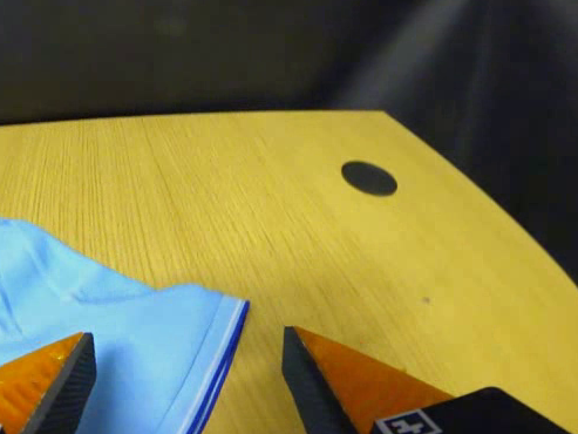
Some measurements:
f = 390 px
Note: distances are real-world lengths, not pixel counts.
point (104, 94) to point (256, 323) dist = 27.1 centimetres
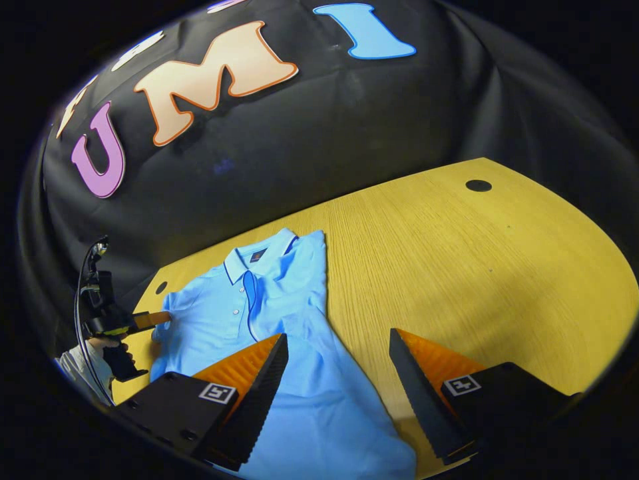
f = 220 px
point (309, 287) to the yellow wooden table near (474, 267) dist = 22.0 centimetres
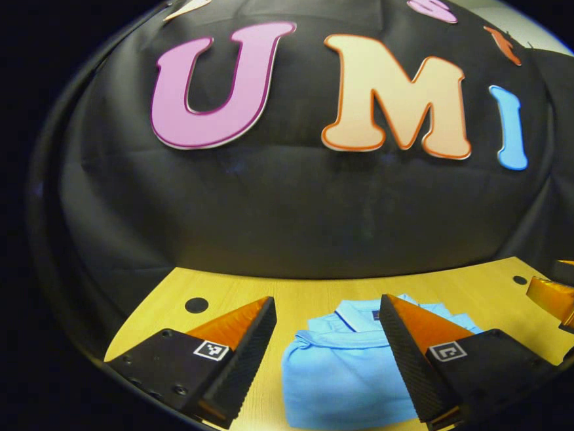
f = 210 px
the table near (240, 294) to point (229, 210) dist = 19.3 centimetres
